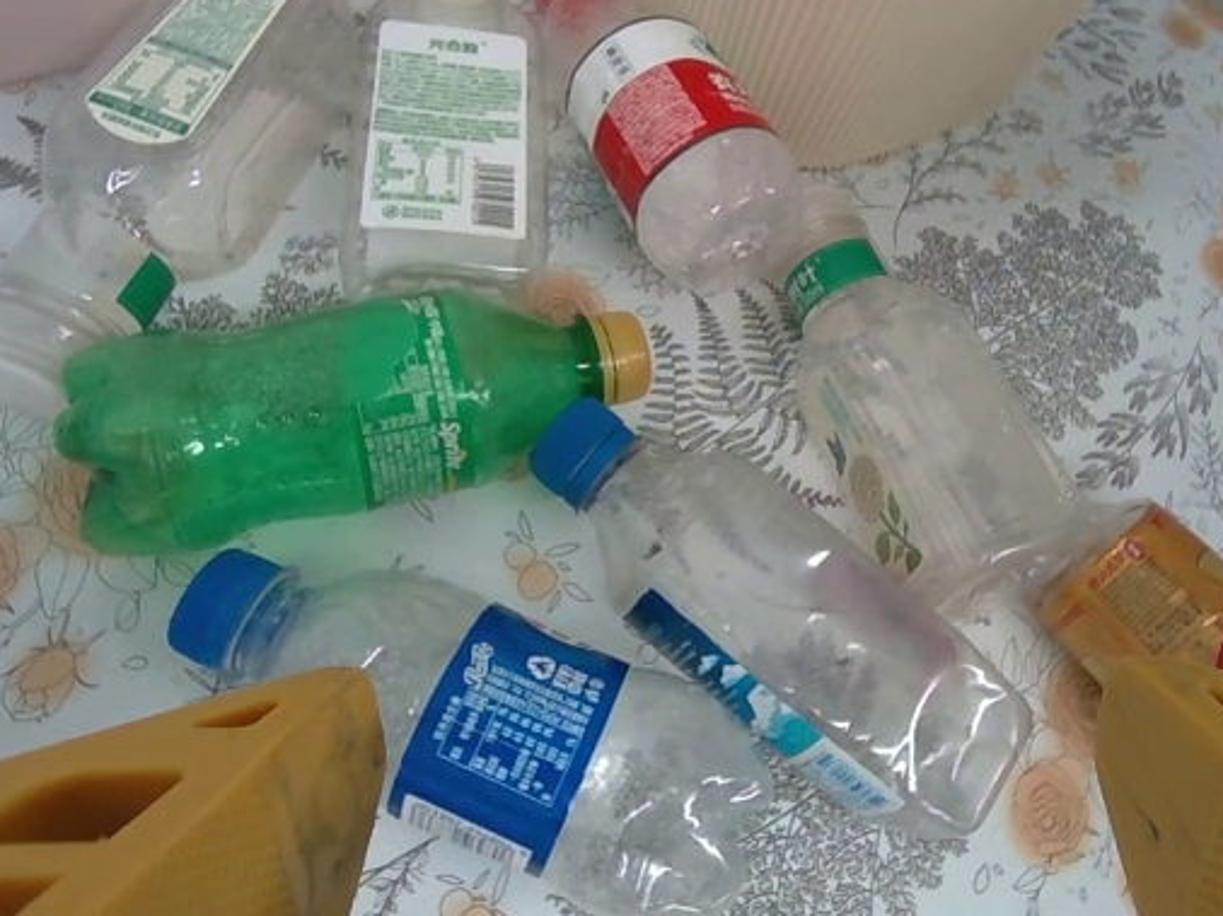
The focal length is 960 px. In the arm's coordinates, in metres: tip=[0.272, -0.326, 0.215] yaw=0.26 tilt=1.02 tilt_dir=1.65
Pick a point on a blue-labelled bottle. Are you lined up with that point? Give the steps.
Blue-labelled bottle: at (525, 731)
Going straight down, the gripper lands at: (565, 840)
Offset right in the picture: about -0.012 m
Offset up in the picture: about 0.023 m
Picture right, in the arm's axes = (cos(yaw), sin(yaw)) = (cos(0.26), sin(0.26)) = (0.966, 0.257)
Picture up, in the arm's axes = (-sin(yaw), cos(yaw)) = (-0.257, 0.966)
Move = offset right * picture right + offset up * picture up = -0.012 * (0.966, 0.257) + 0.023 * (-0.257, 0.966) = (-0.018, 0.019) m
Goal = tip + move = (0.272, -0.326) + (-0.018, 0.019) = (0.254, -0.307) m
Length of the move = sqrt((-0.018)^2 + 0.019^2) = 0.026 m
Lined up (within 0.02 m)? 0.026 >= 0.02, so no
